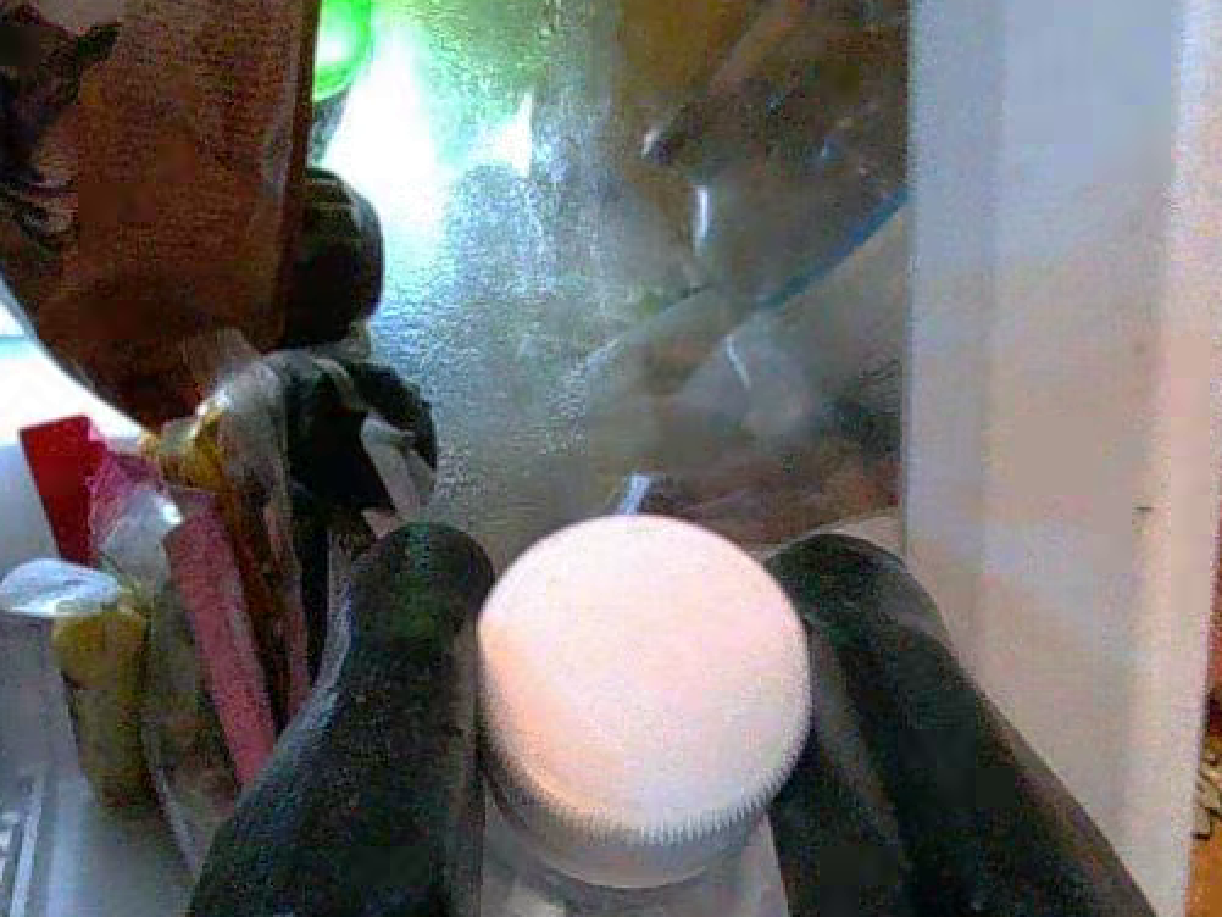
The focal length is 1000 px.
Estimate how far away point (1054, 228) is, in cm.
9.9
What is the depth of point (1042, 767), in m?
0.069
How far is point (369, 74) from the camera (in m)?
0.345
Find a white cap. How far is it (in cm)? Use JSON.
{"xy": [647, 681], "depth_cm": 7.9}
